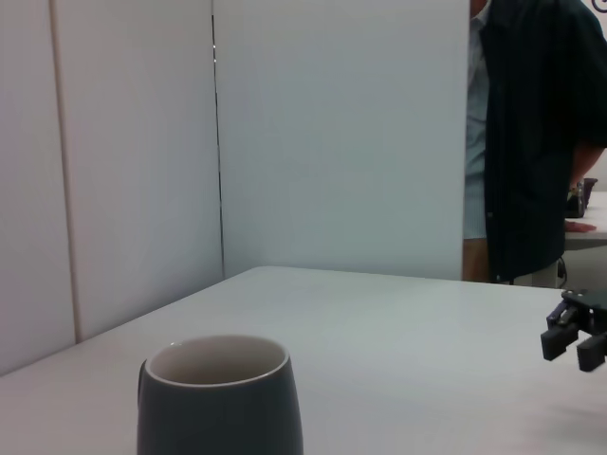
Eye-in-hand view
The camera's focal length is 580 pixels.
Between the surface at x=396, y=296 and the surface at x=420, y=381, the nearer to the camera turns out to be the surface at x=420, y=381.
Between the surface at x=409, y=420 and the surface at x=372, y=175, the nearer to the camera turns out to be the surface at x=409, y=420.
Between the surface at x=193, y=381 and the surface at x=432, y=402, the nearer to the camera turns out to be the surface at x=193, y=381.
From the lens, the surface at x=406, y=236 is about 84.5 centimeters away.
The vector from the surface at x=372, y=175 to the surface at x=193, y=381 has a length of 55.2 centimeters.
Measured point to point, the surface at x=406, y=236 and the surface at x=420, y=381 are 37.3 centimeters apart.
